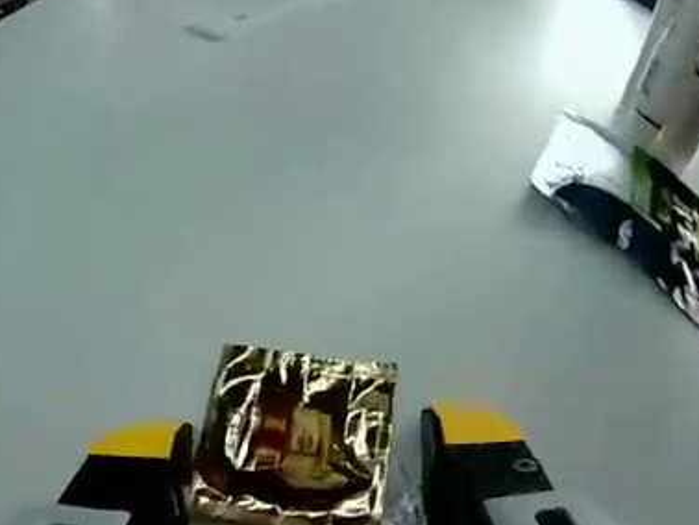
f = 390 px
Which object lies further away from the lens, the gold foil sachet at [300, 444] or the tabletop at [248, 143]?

tabletop

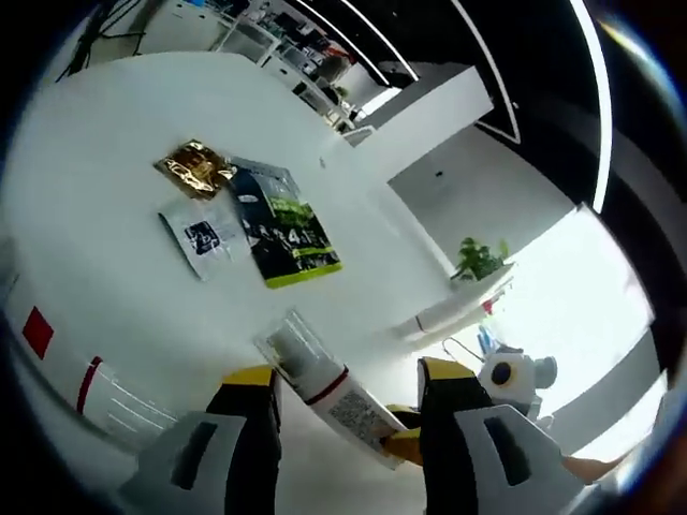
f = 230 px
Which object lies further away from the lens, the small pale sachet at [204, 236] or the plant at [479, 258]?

plant

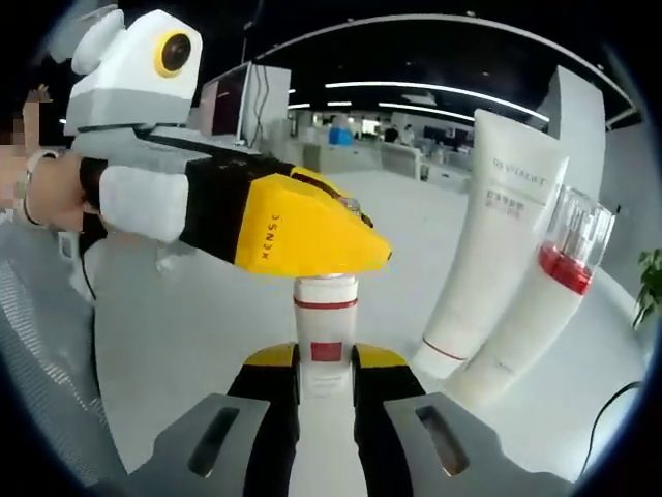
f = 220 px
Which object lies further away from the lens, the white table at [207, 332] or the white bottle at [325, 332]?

white table

